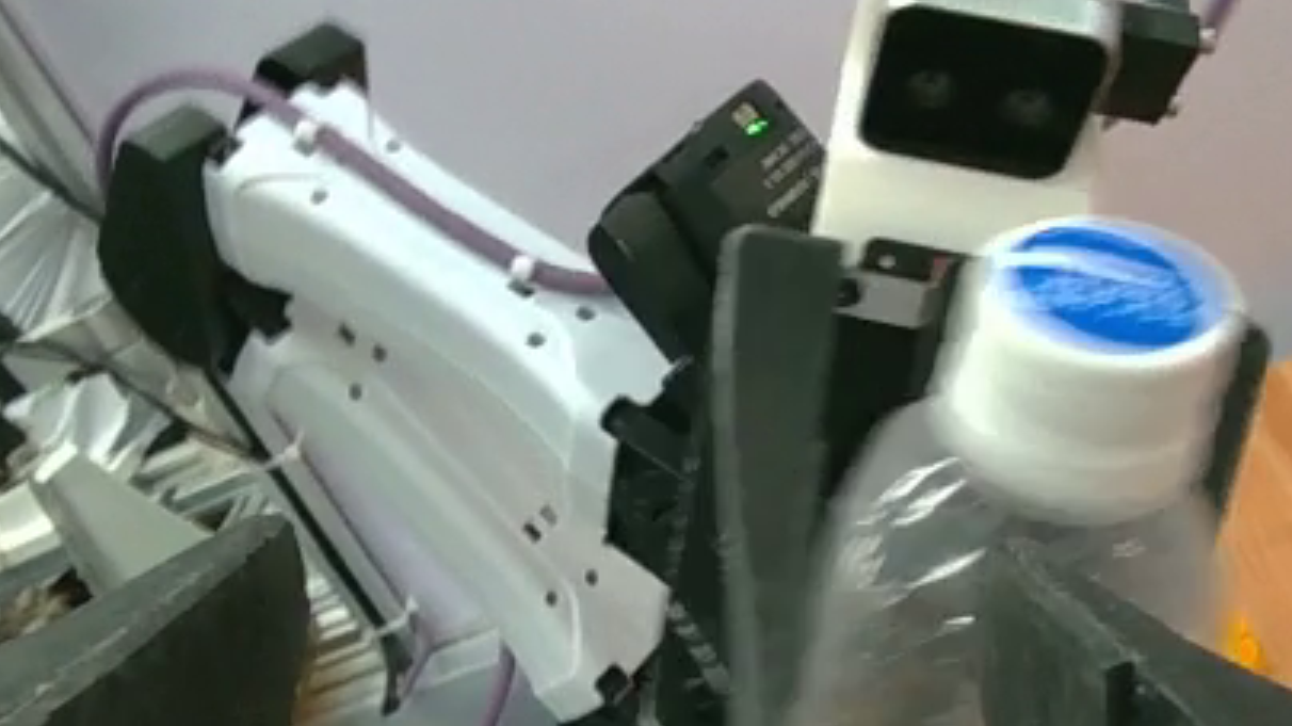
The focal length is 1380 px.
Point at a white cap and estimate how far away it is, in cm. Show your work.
Location: (1095, 347)
Opposite edges: (1046, 513), (1125, 224)
Span in pixels = √((1125 − 1046)² + (513 − 224)²) = 300 px
Physical span ≈ 3.6 cm
Distance from the camera = focal length × physical span / span in pixels = 1380 × 3.6 / 300 = 16.6 cm
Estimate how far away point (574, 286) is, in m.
0.43
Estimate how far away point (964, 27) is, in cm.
23.9
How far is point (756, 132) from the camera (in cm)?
33.3
